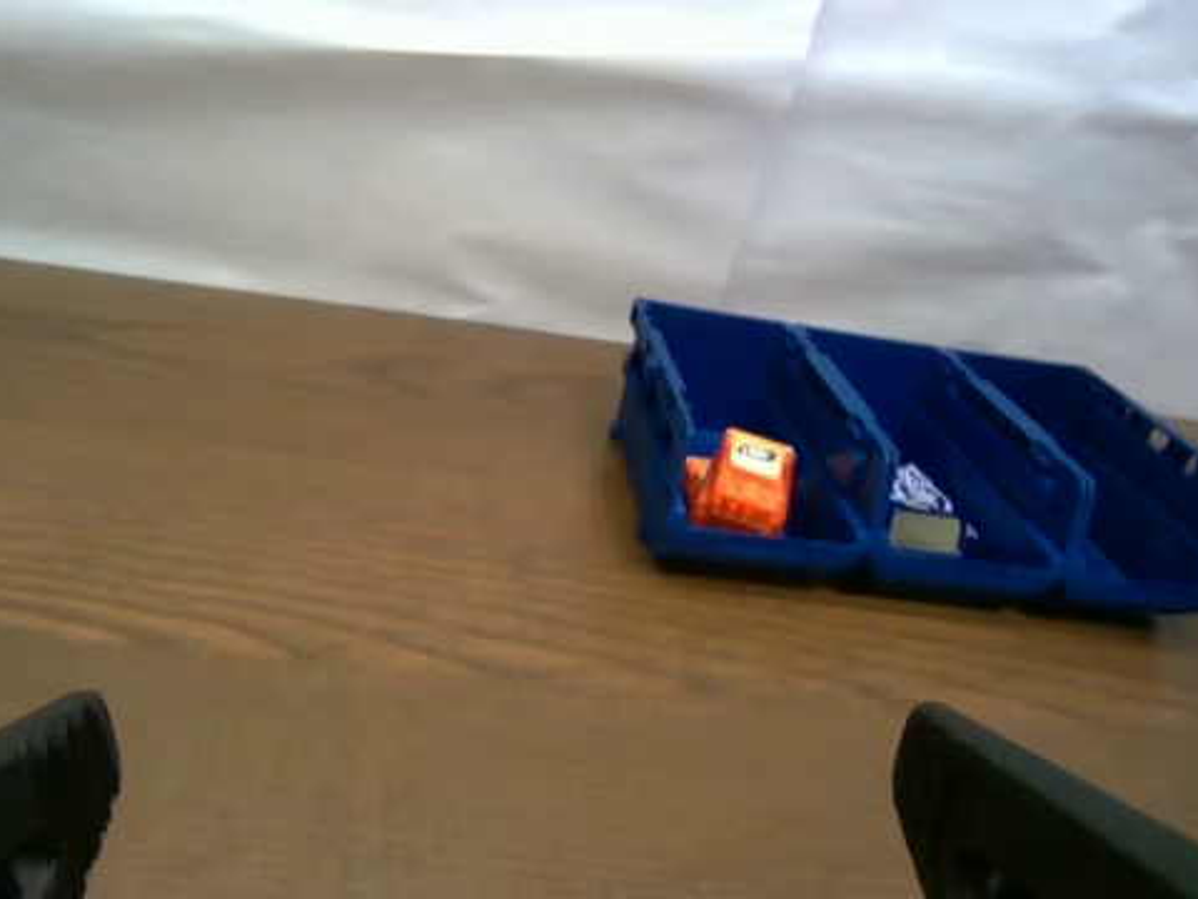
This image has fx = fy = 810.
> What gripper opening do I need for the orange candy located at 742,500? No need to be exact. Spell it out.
Four centimetres
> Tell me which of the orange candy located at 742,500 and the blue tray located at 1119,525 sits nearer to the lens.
The orange candy
